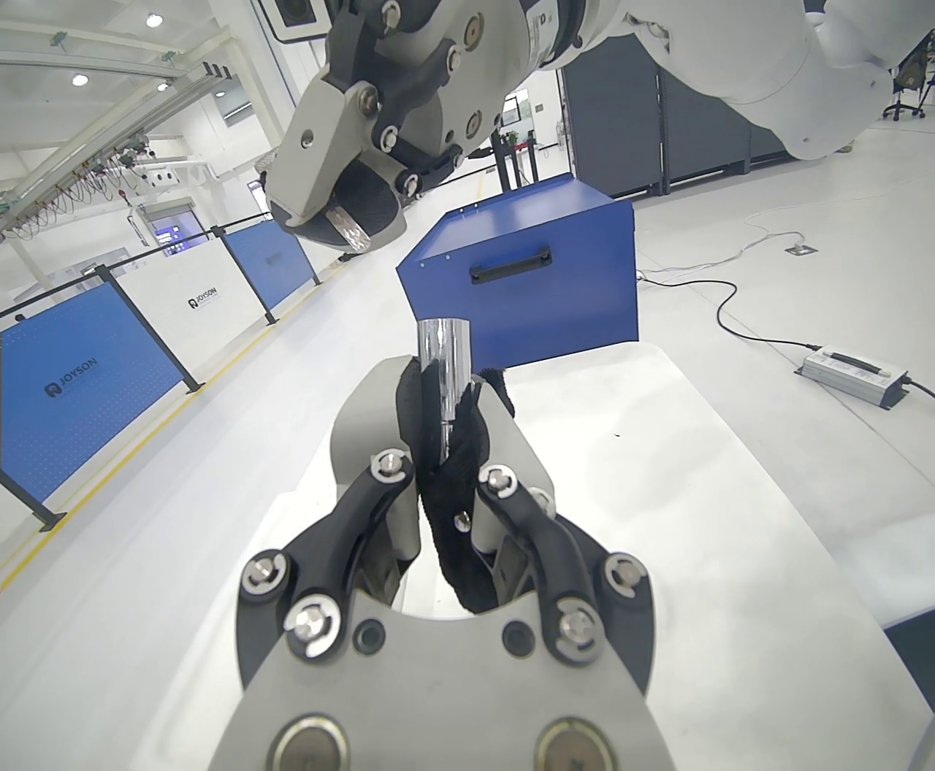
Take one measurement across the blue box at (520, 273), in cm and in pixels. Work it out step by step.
Physical size ≈ 40.4 cm
Opposite edges: (407, 298), (635, 249)
Size in pixels = √((635 − 407)² + (298 − 249)²) = 233 px
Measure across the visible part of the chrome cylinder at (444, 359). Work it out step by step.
Physical size ≈ 4.1 cm
Opposite edges: (443, 317), (448, 433)
Size in pixels = √((448 − 443)² + (433 − 317)²) = 116 px
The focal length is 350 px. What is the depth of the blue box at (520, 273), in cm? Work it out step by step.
Depth = focal length × physical size ÷ size in pixels = 350 × 40.4 ÷ 233 = 60.7 cm
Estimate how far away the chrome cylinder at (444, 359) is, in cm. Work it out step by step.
Depth = focal length × physical size ÷ size in pixels = 350 × 4.1 ÷ 116 = 12.4 cm
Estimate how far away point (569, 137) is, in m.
3.287
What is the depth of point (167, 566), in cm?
137.0
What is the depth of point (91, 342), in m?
2.393
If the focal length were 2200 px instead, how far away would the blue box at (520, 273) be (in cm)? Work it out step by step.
Depth = focal length × physical size ÷ size in pixels = 2200 × 40.4 ÷ 233 = 381.5 cm
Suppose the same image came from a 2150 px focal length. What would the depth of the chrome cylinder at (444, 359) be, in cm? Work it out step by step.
Depth = focal length × physical size ÷ size in pixels = 2150 × 4.1 ÷ 116 = 76.0 cm
